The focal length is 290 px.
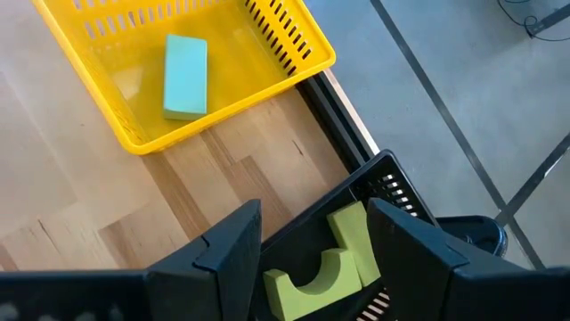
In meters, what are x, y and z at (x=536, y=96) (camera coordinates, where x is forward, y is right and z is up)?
(2.021, 1.735, 0.459)

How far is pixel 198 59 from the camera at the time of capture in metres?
0.214

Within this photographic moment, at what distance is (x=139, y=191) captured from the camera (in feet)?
0.641

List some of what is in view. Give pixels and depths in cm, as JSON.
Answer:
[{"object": "yellow bin", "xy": [266, 53], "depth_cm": 25.4}, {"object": "teal bar", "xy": [185, 76], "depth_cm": 20.7}, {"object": "black bin", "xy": [391, 193], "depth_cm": 22.9}]

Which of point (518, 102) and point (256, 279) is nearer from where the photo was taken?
point (256, 279)

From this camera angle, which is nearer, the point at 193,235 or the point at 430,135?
the point at 193,235

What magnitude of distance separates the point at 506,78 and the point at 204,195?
2.362 meters

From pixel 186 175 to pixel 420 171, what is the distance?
140.6 cm

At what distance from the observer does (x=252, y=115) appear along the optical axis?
0.240 meters

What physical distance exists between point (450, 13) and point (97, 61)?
2219 mm

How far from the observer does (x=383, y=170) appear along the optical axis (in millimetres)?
223

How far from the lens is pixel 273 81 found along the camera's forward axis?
25.0 cm

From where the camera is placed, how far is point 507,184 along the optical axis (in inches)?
65.91

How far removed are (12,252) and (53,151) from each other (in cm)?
6.2

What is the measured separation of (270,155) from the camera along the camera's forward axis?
9.34 inches

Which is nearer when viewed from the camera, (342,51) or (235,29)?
(235,29)

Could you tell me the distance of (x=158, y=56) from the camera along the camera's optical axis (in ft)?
0.726

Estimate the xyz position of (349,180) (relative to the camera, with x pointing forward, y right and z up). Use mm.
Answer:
(196, 40, -13)
